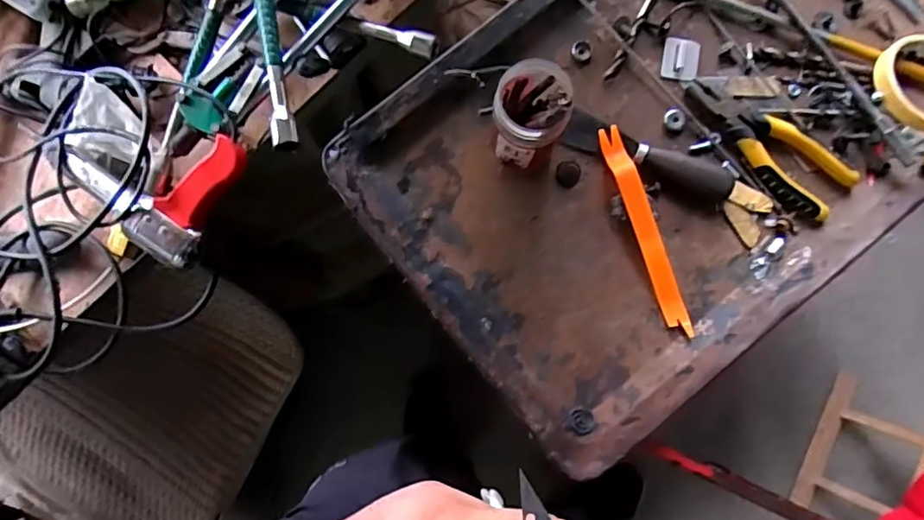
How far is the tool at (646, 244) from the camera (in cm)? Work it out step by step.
Edge pixels: (609, 126), (688, 337)
Real span across the view: about 20.3 cm
Apparent span = sqrt((688 - 609)^2 + (337 - 126)^2) = 225 px
Focal length: about 570 px
Depth = focal length * real span / apparent span = 570 * 20.3 / 225 = 51.4 cm
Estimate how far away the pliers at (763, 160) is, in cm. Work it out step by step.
Edge pixels: (698, 81), (846, 189)
Real span across the view: about 17.3 cm
Apparent span = sqrt((846 - 698)^2 + (189 - 81)^2) = 183 px
Depth = focal length * real span / apparent span = 570 * 17.3 / 183 = 53.9 cm
